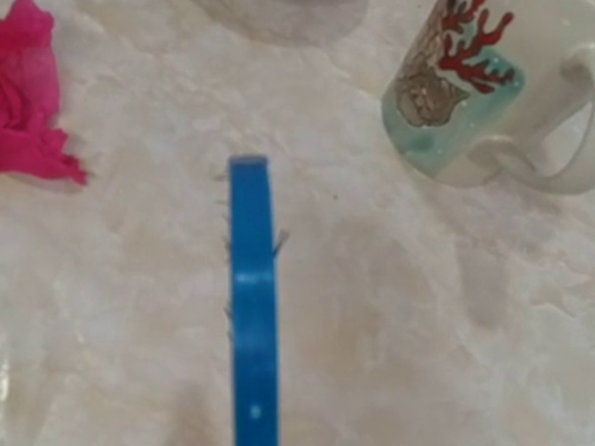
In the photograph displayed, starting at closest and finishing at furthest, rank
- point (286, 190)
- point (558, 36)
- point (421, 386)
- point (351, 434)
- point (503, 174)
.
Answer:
point (558, 36) → point (351, 434) → point (421, 386) → point (286, 190) → point (503, 174)

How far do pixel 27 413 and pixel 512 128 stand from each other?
23.3 cm

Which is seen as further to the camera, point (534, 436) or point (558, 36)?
point (534, 436)

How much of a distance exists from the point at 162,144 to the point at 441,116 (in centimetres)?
12.9

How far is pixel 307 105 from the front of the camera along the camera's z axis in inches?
14.01

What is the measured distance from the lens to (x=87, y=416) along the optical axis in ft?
0.828

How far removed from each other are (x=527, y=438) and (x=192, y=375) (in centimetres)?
15.4

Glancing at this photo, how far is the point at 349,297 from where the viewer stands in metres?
0.313

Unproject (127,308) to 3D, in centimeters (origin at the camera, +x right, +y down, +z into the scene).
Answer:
(-6.7, 3.4, 27.6)

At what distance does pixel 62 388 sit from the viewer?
0.254 m

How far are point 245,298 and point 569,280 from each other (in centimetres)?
28.9

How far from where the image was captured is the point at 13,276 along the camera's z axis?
0.266 meters

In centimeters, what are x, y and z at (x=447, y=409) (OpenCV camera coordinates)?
(6.6, 8.1, 30.5)

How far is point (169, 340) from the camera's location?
0.908 feet

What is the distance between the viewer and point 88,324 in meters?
0.268

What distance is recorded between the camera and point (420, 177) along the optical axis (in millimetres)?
359

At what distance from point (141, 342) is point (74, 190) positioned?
7.2 centimetres

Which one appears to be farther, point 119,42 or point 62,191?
point 119,42

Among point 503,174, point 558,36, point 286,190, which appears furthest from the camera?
point 503,174

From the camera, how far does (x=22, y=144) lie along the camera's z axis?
0.906 ft

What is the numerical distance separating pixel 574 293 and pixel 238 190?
0.279 meters

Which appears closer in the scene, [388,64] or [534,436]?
[534,436]

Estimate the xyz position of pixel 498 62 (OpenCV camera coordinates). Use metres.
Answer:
(0.083, -0.065, 0.284)
